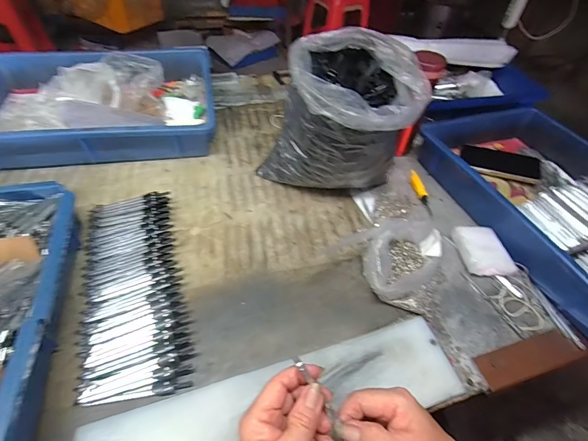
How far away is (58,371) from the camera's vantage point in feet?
1.153

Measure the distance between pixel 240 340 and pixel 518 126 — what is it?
26.72 inches

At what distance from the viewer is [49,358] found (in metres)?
0.351

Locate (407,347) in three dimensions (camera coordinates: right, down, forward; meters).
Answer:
(0.139, 0.155, 0.386)

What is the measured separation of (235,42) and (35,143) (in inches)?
68.98

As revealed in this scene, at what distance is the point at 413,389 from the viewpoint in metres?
0.356

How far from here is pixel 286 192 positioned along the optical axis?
56.1 cm

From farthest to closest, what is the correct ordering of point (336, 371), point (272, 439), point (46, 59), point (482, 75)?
point (482, 75), point (46, 59), point (336, 371), point (272, 439)

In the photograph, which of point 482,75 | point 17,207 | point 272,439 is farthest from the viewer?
point 482,75

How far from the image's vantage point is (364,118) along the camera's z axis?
396 millimetres

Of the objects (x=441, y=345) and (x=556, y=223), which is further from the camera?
(x=556, y=223)

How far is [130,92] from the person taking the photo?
1.993ft

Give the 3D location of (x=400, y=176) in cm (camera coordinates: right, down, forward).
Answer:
(16.2, -6.6, 48.4)

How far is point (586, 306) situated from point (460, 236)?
163 millimetres

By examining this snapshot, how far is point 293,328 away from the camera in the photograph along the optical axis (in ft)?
1.323

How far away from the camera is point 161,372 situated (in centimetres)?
34.2

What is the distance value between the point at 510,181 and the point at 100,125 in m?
0.729

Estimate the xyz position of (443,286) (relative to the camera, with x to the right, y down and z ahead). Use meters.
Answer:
(0.213, 0.094, 0.451)

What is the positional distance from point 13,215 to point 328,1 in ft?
6.060

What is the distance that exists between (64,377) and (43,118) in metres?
0.403

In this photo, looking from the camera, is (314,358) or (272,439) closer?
(272,439)

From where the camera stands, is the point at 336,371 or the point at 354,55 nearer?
the point at 336,371

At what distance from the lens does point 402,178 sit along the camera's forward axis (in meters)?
0.485
